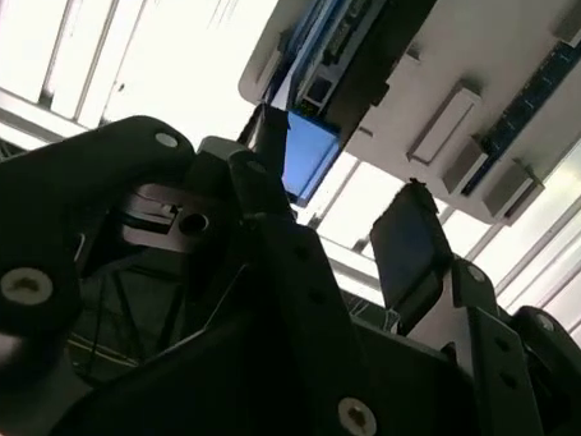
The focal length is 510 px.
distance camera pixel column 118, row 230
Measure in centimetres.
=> 9.9
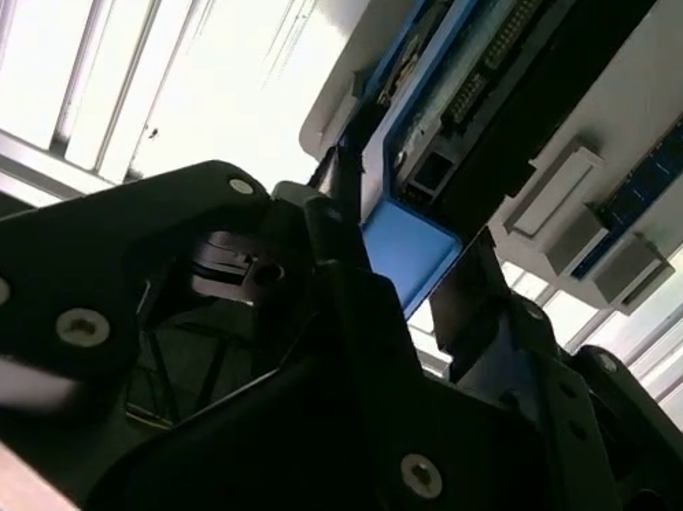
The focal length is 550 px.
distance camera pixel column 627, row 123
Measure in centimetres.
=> 25.7
